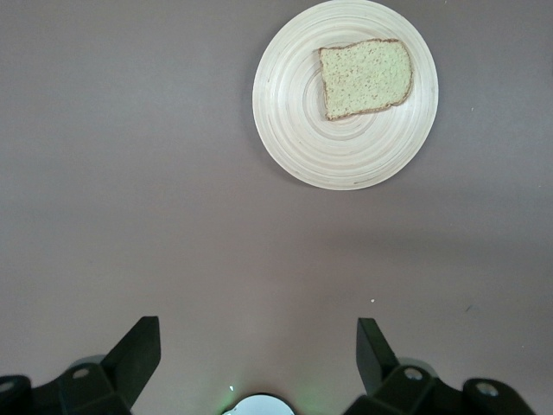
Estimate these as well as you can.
Does the bread measure less than 30 cm from side to side? Answer yes or no.
yes

how far away is the bread @ [367, 73] from the plate @ [356, 151]
about 12.9 cm

